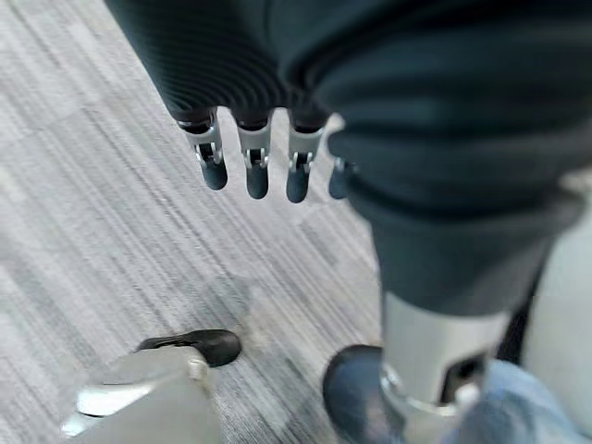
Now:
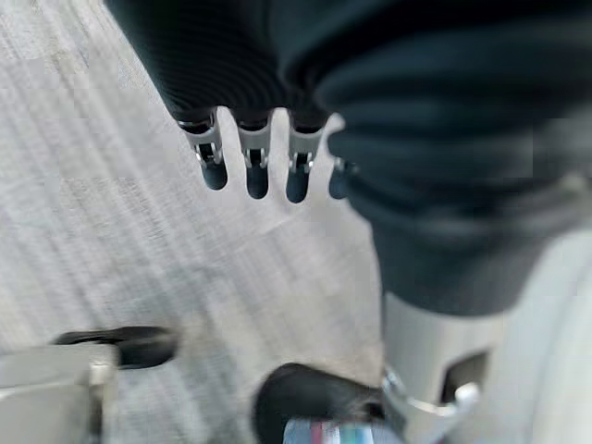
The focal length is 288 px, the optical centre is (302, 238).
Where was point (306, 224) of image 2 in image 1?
[333, 209]
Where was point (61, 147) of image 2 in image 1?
[108, 185]
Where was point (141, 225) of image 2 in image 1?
[187, 238]
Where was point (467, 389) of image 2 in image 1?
on the gripper
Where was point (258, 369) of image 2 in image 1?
[318, 354]
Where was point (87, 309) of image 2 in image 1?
[157, 318]
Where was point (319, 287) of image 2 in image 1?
[358, 267]
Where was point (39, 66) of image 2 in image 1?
[74, 119]
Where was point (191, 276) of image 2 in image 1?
[238, 276]
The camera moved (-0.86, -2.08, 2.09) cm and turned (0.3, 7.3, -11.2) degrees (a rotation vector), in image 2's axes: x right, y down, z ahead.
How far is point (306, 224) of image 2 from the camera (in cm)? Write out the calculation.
Same point in image 1: (333, 209)
Lens distortion: small
Corrected for the turn = (333, 209) rotated by (-0.3, -7.3, 11.2) degrees = (301, 214)
Parallax in y = 214 - 224 = -10 px
Pixels from centre = 214 - 238 = -24 px
Depth = (focal length * move down - pixels from centre * move ahead) / parallax = (288 * (-2.08) - (-24) * 2.09) / (-10) = (-599.04 - (-50.16)) / (-10) = -548.88 / (-10) = 54.9 cm
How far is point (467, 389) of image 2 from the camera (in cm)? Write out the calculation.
Same point in image 1: it moves with the camera, so can't triangulate
Depth ≈ 7.5 cm
